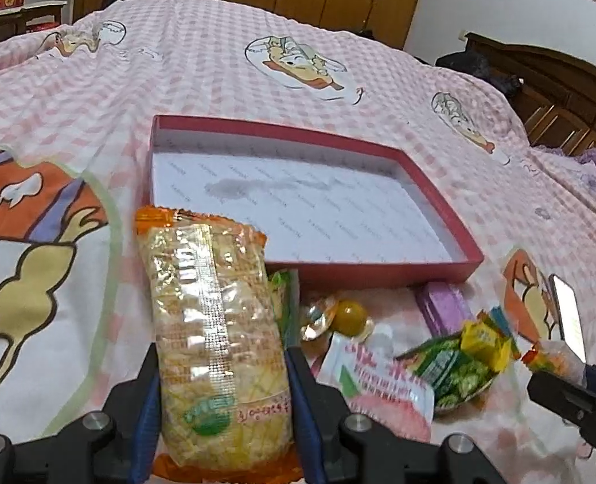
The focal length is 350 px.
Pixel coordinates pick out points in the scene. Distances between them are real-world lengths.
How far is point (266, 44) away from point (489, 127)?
32.88 inches

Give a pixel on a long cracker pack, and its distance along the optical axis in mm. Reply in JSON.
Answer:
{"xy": [208, 326], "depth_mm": 99}

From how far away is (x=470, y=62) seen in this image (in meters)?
1.37

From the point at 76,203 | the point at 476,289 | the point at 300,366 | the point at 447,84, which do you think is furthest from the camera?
the point at 447,84

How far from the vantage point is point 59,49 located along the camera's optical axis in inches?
20.51

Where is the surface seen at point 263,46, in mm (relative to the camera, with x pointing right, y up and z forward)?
(-62, 482, 770)

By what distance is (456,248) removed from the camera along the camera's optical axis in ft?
1.07

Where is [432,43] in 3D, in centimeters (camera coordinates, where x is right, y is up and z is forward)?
(117.5, 159.3, 240.0)

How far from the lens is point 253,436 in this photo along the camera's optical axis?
8.7 cm

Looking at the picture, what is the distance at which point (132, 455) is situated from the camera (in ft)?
0.20

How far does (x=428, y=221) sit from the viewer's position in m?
0.36

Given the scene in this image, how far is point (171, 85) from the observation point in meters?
0.44

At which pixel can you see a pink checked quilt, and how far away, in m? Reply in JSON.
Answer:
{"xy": [19, 102], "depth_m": 0.291}

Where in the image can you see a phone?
(567,311)

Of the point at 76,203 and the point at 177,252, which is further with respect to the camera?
the point at 76,203

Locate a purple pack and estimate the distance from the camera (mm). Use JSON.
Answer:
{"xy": [444, 305], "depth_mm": 262}

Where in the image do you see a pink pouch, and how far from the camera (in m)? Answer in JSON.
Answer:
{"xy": [387, 382], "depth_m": 0.174}

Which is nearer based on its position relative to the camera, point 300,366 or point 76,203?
point 300,366

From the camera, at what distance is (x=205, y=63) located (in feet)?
1.86

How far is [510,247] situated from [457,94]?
93.8 centimetres

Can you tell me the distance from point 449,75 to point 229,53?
942 millimetres

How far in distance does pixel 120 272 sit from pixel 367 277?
6.37 inches

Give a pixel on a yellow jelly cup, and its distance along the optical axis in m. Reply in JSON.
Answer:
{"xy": [350, 317], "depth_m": 0.220}
